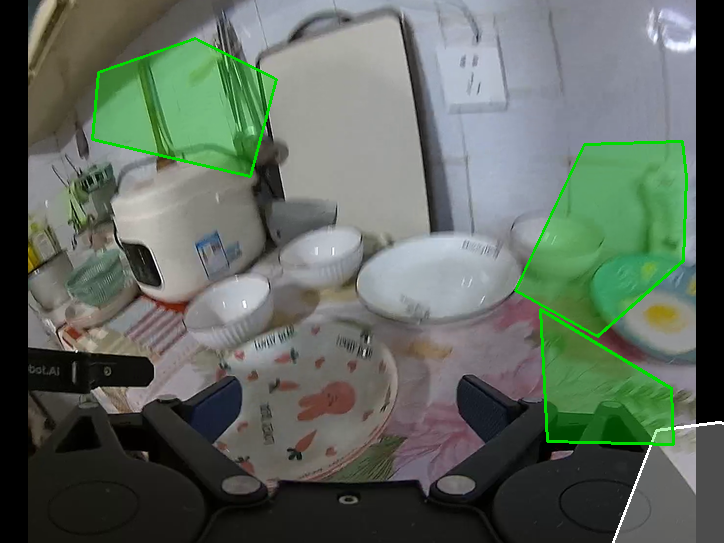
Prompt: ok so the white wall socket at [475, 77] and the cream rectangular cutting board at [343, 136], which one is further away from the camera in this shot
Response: the cream rectangular cutting board

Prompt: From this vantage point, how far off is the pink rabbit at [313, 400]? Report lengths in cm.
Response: about 33.1 cm

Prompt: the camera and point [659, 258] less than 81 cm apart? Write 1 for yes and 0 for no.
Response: 1

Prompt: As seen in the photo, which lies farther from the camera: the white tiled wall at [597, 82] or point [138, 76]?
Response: point [138, 76]

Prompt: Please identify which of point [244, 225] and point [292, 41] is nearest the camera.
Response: point [292, 41]

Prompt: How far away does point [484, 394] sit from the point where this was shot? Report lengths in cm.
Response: about 11.2 cm

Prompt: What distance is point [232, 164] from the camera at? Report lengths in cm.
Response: about 57.2 cm

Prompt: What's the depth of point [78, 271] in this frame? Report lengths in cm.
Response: about 64.2 cm

